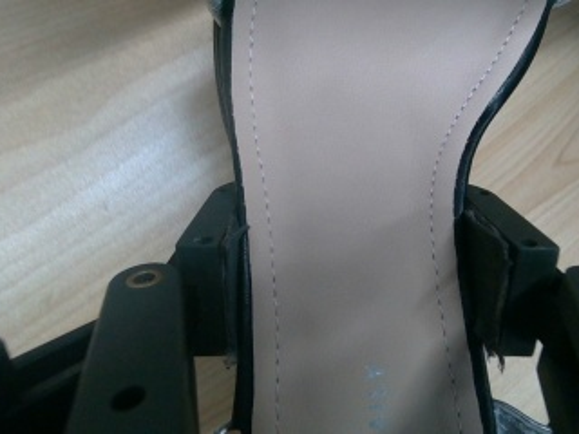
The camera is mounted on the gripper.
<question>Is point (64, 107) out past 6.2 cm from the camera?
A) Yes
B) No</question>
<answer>A</answer>
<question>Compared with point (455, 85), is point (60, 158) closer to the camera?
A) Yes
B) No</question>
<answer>B</answer>
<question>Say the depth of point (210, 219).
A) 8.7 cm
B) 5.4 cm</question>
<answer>A</answer>
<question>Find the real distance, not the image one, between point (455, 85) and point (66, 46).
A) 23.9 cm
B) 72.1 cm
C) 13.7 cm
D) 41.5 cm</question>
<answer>C</answer>
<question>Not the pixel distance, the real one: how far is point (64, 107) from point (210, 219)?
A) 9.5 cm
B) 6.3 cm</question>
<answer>A</answer>
